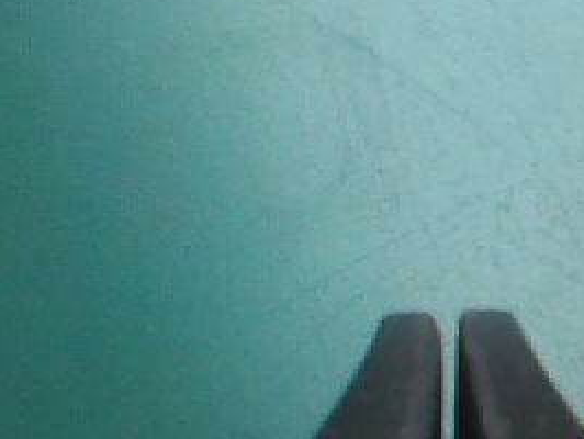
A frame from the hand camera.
- how far away is the spot at pixel (104, 3) from the spot at pixel (337, 257)
[millimetres]
- Approximately 120 mm.
- I'd like the distance from the camera to the spot at pixel (350, 297). [millimetres]
- Approximately 332 mm.
- Estimate how far from the lens the spot at pixel (424, 310) is. [millimetres]
- Approximately 328 mm.
